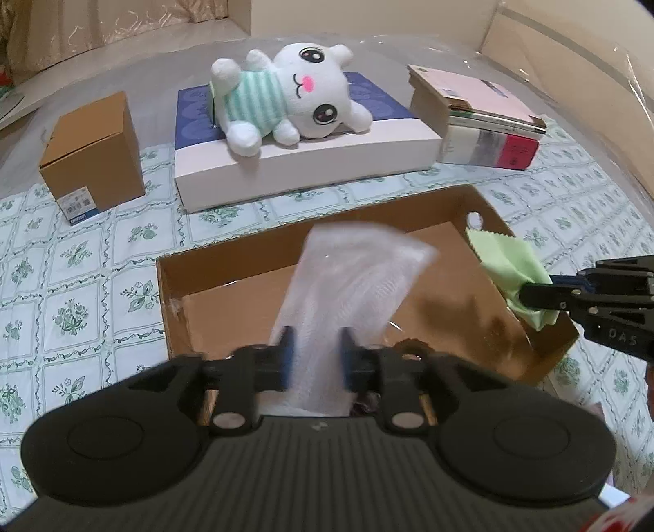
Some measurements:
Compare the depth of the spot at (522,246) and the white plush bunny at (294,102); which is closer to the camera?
the spot at (522,246)

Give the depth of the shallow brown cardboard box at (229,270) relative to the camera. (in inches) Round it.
11 in

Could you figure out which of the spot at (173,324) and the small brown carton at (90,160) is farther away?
the small brown carton at (90,160)

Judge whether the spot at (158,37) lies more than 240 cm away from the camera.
no

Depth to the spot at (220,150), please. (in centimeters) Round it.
33 cm

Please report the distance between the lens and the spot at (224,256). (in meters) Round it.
0.25 m

